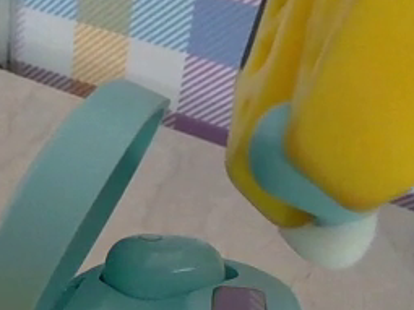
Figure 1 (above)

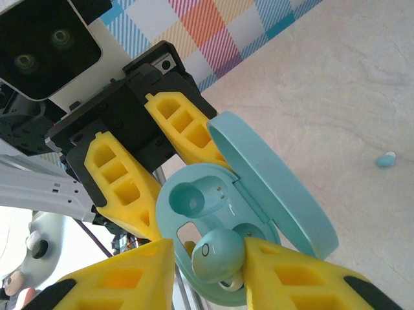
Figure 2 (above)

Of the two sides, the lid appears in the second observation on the right.
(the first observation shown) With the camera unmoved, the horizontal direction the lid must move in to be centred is right.
